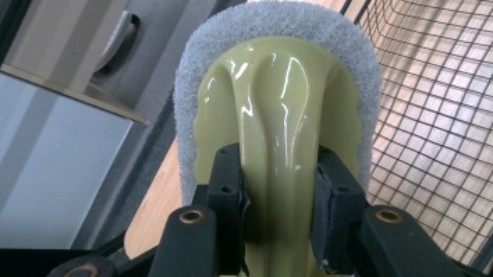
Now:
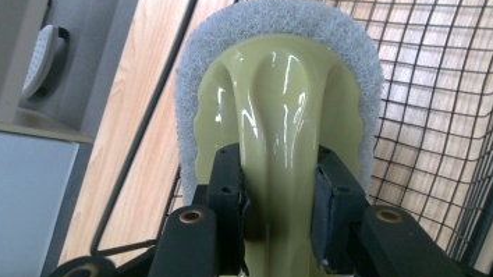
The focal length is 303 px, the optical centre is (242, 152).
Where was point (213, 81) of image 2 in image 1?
moved
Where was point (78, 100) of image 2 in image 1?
[138, 82]
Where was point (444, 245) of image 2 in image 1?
[483, 235]
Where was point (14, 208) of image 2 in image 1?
[69, 168]
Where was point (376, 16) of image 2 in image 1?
[454, 50]
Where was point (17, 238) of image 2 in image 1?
[66, 195]
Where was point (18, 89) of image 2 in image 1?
[94, 64]
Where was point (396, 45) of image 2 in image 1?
[467, 75]
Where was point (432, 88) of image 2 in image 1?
out of view
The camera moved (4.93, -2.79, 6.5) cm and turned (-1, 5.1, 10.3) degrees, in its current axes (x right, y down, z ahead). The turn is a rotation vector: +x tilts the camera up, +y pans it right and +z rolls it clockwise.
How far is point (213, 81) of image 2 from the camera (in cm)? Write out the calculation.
Match in image 1: it moved, so can't triangulate
Estimated depth ≈ 9.9 cm
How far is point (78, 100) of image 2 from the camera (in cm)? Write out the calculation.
Match in image 1: (138, 82)
Lens distortion: small
Without the rotation = (138, 82) rotated by (1, -5.1, -10.3) degrees = (95, 97)
Shift in x = 95 - 78 = 17 px
Pixels from centre = 95 - 242 = -147 px
Depth = (focal length × move right - pixels from centre × move ahead) / shift = (303 × 4.93 - (-147) × 6.5) / 17 = (1493.79 - (-955.5)) / 17 = 2449.29 / 17 = 144.1 cm
